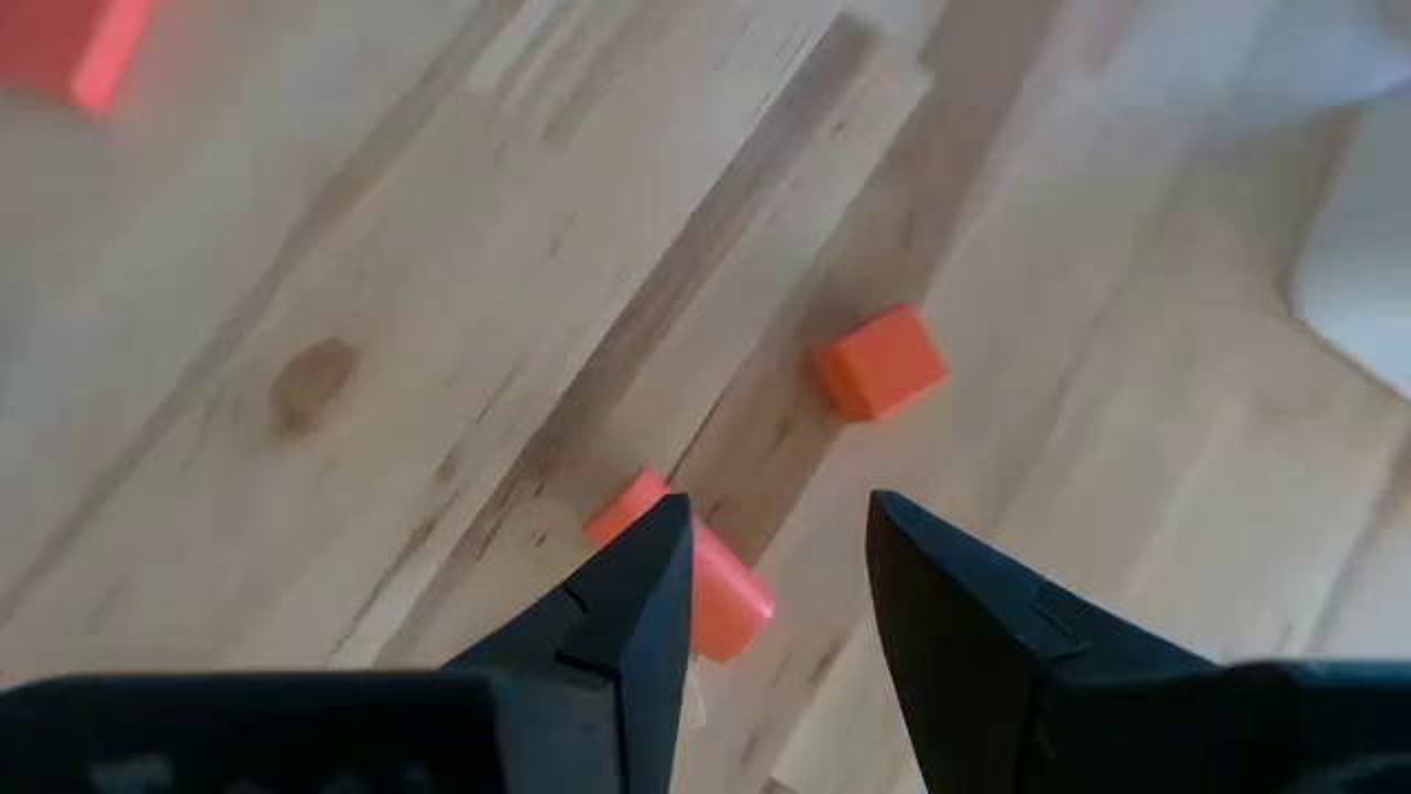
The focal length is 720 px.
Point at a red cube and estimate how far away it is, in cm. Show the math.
Location: (880, 358)
Endpoints: (822, 399), (932, 338)
Size in pixels = √((932 − 822)² + (399 − 338)²) = 126 px
Physical size ≈ 4.5 cm
Depth = focal length × physical size / size in pixels = 720 × 4.5 / 126 = 25.7 cm
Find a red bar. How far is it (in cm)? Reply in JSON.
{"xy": [717, 596], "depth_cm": 22.7}
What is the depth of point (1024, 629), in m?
0.065
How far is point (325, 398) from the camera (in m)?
0.224
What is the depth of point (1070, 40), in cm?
29.5
